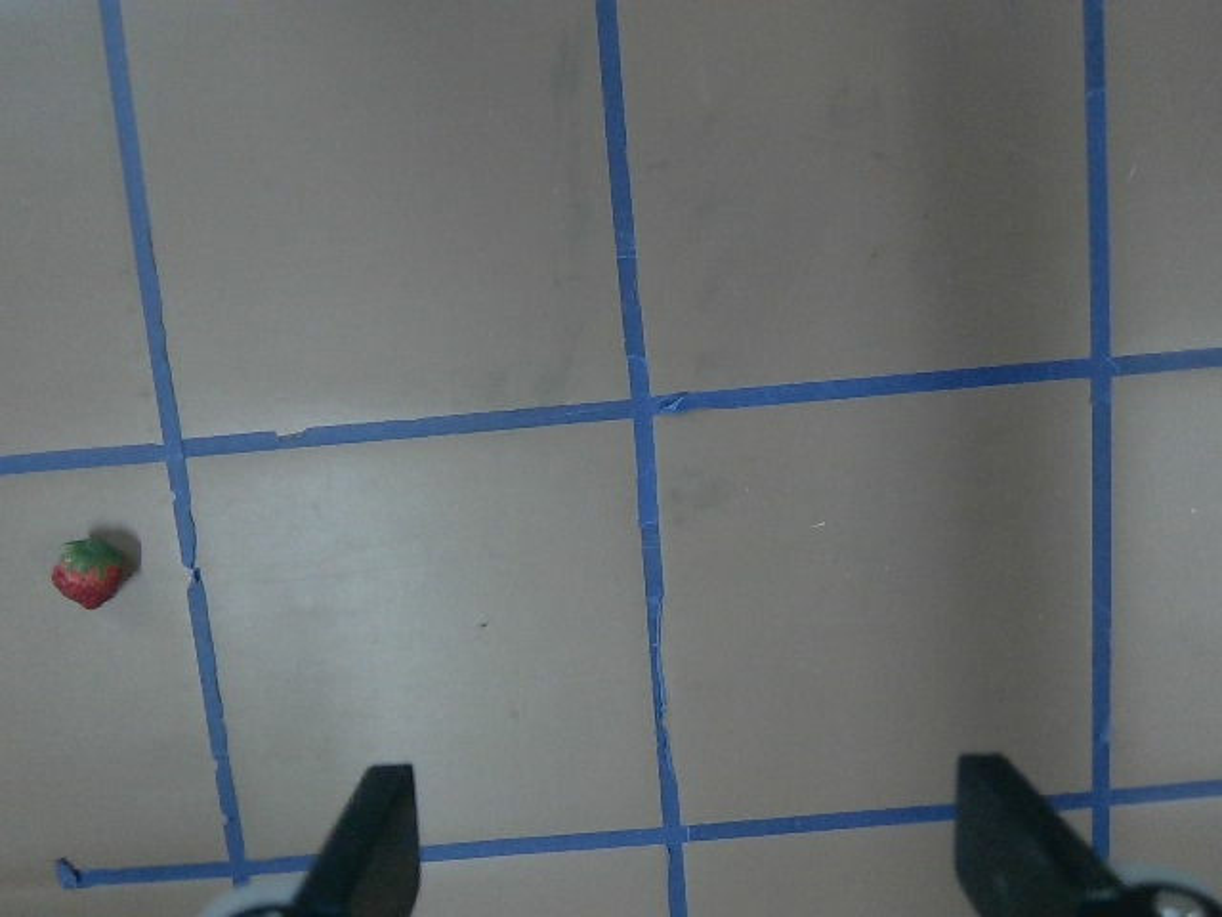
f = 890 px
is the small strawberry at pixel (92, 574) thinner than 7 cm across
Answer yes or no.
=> Yes.
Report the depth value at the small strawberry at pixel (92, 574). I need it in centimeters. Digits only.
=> 44.3
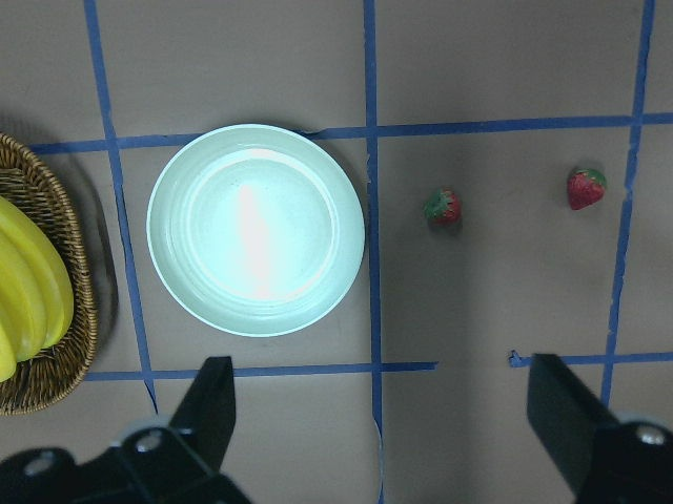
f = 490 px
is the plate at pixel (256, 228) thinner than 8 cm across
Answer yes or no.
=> No.
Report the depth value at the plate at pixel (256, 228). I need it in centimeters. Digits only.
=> 46.2
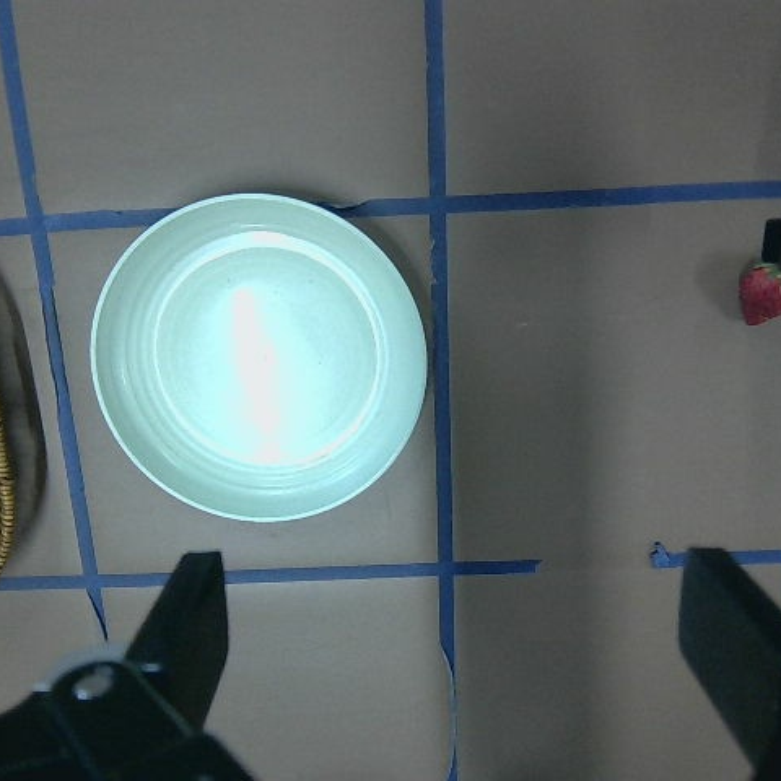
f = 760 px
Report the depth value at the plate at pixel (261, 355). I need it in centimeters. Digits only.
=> 46.4
